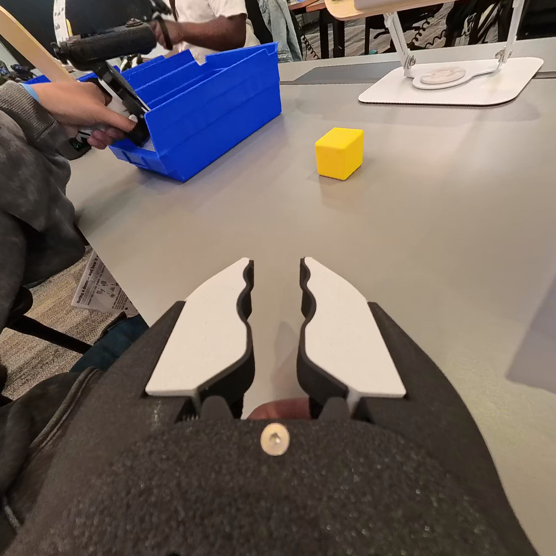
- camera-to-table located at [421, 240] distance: 20.6 centimeters.
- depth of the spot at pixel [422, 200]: 23.6 centimeters.
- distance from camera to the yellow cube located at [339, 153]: 26.3 centimeters.
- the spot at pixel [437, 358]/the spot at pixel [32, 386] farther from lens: The spot at pixel [32, 386].
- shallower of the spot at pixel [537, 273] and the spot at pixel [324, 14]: The spot at pixel [537, 273].
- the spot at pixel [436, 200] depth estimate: 23.1 centimeters.
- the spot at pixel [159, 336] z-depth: 7.8 centimeters.
